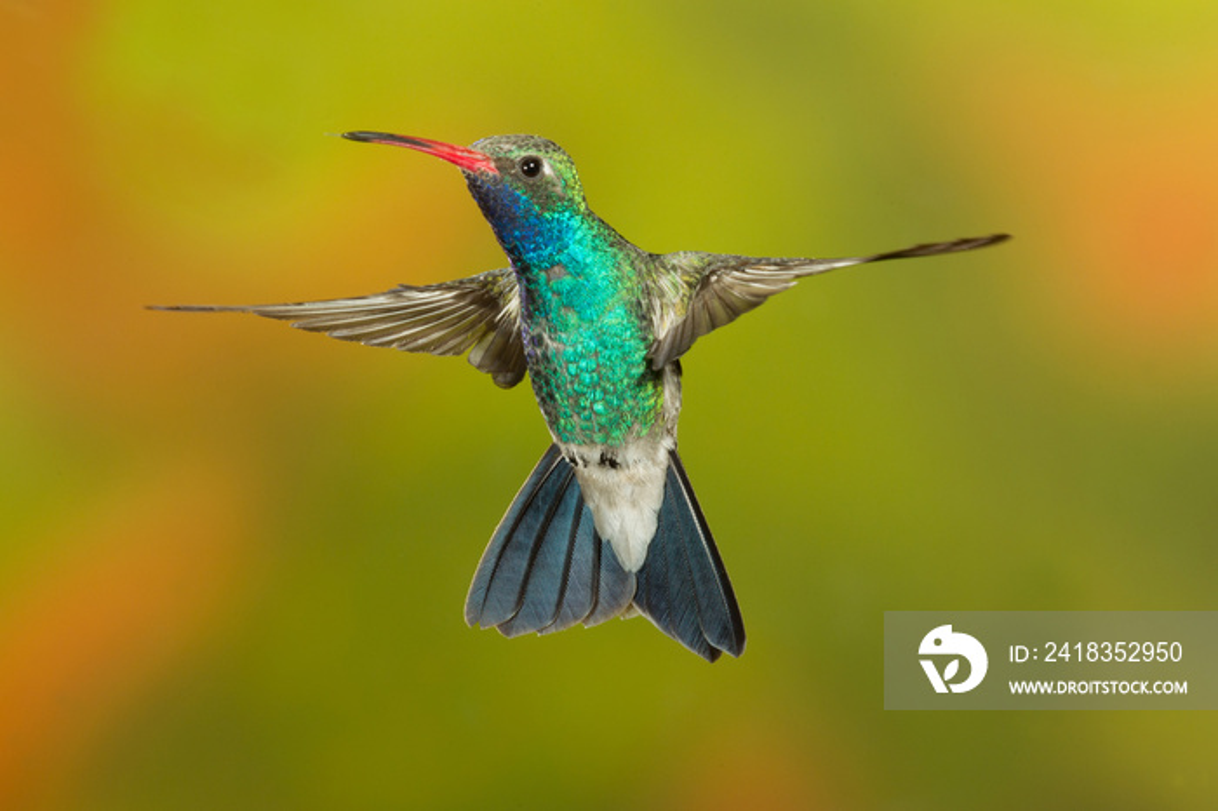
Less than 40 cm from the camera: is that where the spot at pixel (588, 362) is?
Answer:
Yep.
